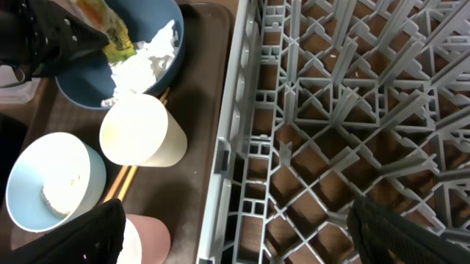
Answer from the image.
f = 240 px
Relative to my fingers, the bowl near <57, 157> is on my left.
